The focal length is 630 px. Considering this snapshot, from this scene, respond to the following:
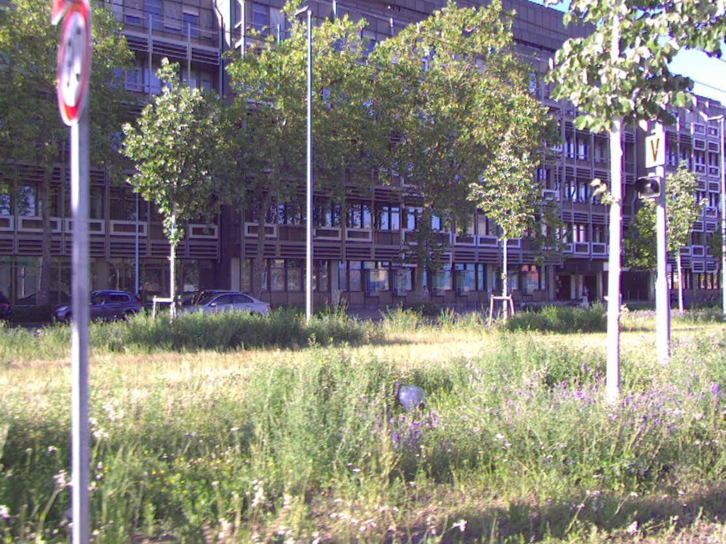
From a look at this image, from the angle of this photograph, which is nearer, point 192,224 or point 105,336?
point 105,336

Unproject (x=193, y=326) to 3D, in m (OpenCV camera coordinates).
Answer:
(-3.56, 1.10, 12.88)

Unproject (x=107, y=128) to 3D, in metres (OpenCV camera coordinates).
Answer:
(-12.35, -6.66, 29.15)

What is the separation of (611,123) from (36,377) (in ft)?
22.6

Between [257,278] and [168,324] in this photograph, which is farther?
[257,278]

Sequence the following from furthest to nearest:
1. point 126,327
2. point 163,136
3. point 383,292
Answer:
1. point 383,292
2. point 163,136
3. point 126,327

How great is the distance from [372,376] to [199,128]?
30.0 ft

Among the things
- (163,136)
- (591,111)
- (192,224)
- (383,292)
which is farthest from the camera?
(383,292)

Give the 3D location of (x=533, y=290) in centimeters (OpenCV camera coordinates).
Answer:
(1440, 154, 5585)

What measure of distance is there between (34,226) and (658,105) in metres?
34.6

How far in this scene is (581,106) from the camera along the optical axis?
539cm

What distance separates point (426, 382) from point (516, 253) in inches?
1881

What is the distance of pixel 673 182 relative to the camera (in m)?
26.8

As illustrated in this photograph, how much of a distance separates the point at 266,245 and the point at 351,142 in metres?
10.2

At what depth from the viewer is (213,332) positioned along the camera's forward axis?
496 inches

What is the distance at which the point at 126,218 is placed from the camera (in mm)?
36492

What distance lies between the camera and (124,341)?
1137cm

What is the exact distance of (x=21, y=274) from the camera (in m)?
45.3

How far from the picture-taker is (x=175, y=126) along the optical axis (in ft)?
45.2

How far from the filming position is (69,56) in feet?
6.19

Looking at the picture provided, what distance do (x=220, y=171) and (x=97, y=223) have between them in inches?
433

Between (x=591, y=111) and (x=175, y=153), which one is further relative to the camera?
(x=175, y=153)

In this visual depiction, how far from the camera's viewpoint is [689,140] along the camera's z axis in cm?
6816
